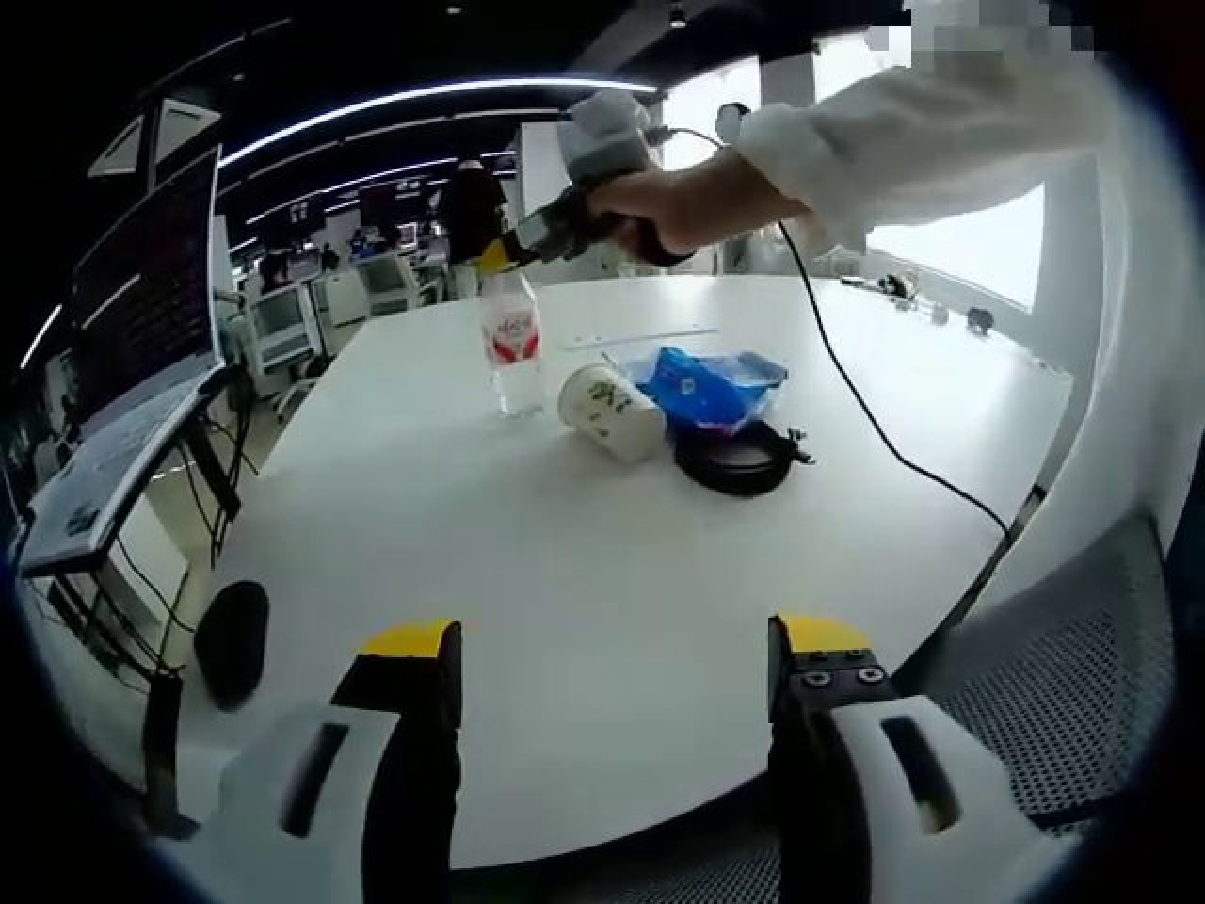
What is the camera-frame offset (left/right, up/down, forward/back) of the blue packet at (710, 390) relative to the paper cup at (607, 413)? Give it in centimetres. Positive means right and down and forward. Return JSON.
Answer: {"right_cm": 10.1, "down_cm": -2.8, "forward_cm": 5.2}
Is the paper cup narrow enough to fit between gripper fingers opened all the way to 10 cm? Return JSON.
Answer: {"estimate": true}
